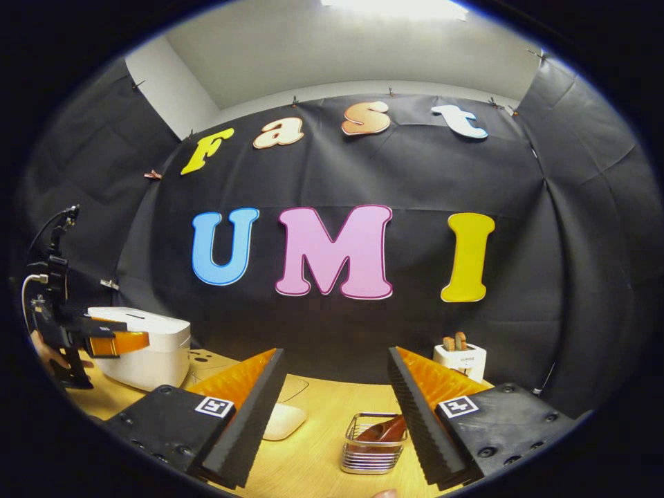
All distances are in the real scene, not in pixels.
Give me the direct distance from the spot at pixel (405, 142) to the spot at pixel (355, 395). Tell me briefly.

Close to 977 mm.

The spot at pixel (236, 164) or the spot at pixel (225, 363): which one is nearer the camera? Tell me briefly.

Going with the spot at pixel (225, 363).

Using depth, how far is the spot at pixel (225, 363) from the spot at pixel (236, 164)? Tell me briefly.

Straight line: 908 mm.

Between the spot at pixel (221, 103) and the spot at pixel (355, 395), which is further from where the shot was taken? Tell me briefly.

the spot at pixel (221, 103)

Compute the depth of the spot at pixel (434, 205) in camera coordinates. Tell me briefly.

Looks like 615 mm.

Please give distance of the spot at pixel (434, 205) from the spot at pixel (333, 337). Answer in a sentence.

They're about 558 mm apart.

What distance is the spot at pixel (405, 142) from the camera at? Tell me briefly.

Depth: 710 mm.

